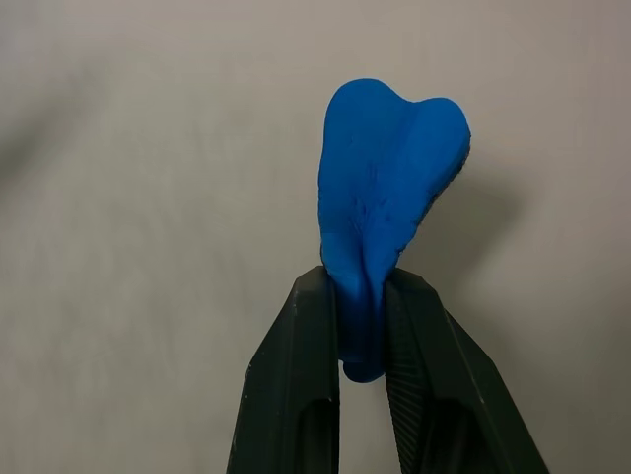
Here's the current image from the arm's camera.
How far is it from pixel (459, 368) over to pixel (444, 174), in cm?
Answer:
Roughly 4.9 centimeters.
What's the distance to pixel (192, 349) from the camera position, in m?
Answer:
Roughly 0.148 meters.
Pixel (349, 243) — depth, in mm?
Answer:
Roughly 90 millimeters.
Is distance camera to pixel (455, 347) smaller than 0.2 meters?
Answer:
Yes.
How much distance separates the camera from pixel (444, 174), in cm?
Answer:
Roughly 9.5 centimeters.
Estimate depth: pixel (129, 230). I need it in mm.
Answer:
Roughly 172 millimeters.
